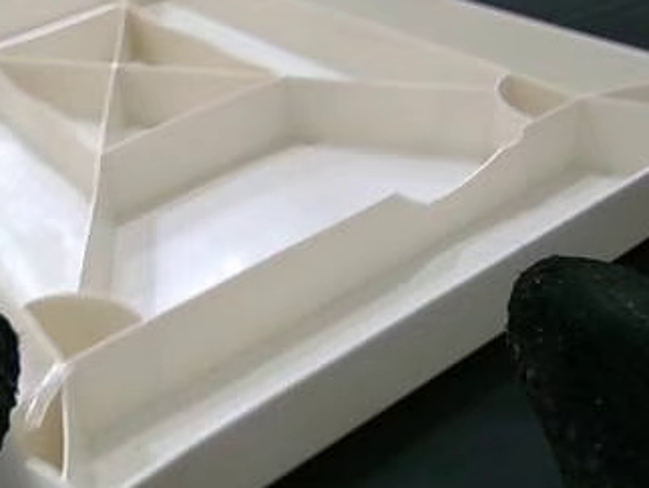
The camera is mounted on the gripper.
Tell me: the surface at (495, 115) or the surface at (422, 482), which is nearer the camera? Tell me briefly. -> The nearer one is the surface at (422, 482).
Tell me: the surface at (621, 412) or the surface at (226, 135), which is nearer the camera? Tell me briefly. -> The nearer one is the surface at (621, 412).
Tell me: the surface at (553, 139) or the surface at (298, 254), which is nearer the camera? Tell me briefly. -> The nearer one is the surface at (298, 254).
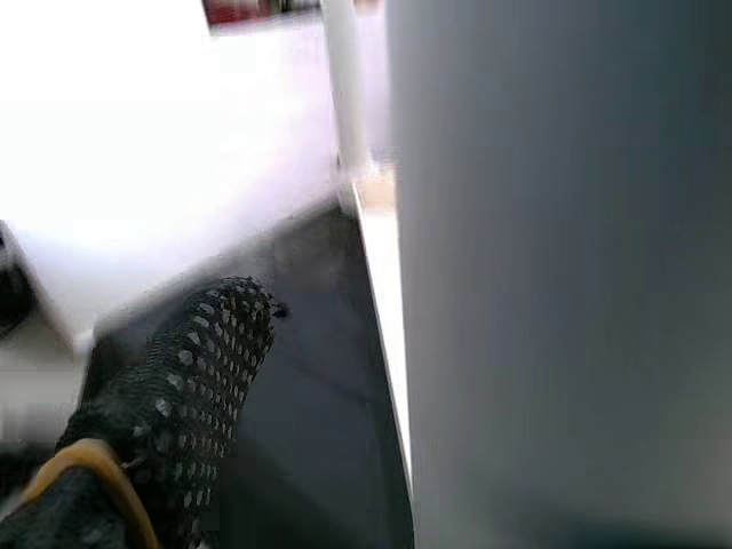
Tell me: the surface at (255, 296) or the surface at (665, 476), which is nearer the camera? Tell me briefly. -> The nearer one is the surface at (665, 476).
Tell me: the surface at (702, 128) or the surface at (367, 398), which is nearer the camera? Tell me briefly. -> The nearer one is the surface at (702, 128).
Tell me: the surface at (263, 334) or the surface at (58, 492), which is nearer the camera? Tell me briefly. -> The nearer one is the surface at (58, 492).
